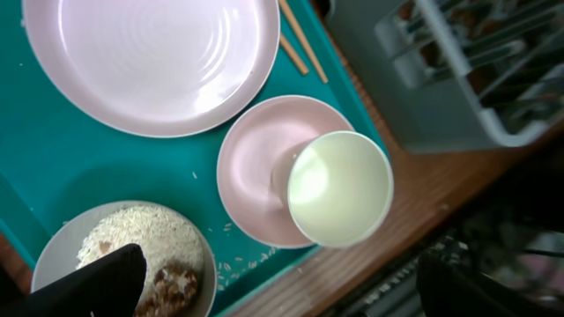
Question: In the wrist camera image, does the plate located at (x=159, y=64) need to be moved right or left to be at the bowl located at (x=57, y=261)?
Answer: Left

Question: right or left: where does the chopstick located at (x=314, y=57) have to go to get to the bowl located at (x=57, y=261)?
Answer: Left

Question: To reach the bowl located at (x=57, y=261), which vertical direction in the picture must the chopstick located at (x=314, y=57) travel?
Answer: Down

Question: Approaching the plate located at (x=159, y=64): gripper down or up in the image?
Answer: Up

